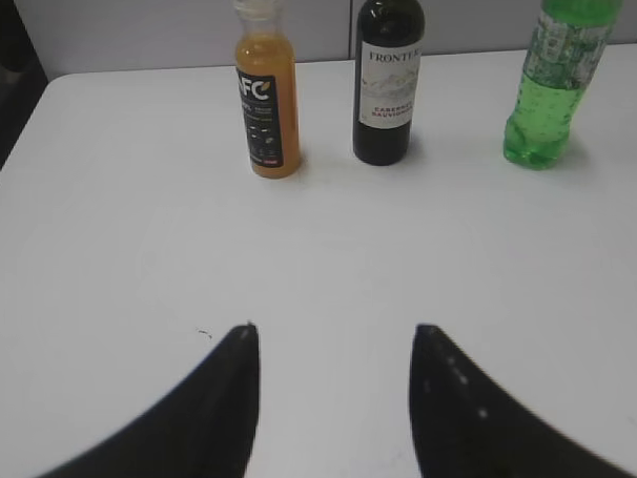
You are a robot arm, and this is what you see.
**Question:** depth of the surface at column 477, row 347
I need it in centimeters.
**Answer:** Close to 39.9 cm.

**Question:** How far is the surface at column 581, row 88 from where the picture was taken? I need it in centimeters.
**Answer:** 45.9 cm or so.

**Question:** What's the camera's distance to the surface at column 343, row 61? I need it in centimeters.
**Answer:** About 70.3 cm.

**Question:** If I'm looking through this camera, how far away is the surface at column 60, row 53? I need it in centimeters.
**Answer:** It's roughly 65.6 cm from the lens.

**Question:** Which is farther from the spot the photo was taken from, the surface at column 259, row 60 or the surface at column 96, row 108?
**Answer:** Probably the surface at column 96, row 108.

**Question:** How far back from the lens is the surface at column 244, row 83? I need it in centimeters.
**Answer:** Estimated at 45.5 cm.

